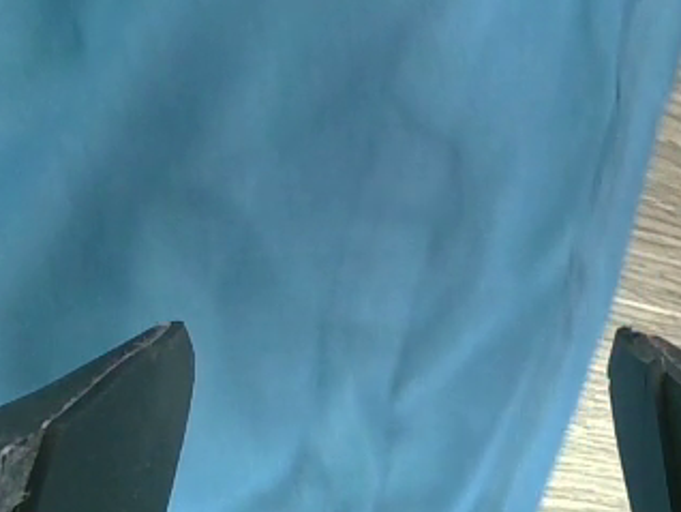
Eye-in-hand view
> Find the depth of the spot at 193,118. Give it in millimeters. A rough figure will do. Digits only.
171
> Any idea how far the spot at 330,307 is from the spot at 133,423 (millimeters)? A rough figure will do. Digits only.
68
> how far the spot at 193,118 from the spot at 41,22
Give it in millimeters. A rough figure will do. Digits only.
32
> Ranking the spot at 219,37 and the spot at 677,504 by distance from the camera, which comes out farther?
spot at 219,37
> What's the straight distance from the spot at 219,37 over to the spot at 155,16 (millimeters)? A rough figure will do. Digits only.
13
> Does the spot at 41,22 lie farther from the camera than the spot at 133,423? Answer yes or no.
yes
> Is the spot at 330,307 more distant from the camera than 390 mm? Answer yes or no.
no
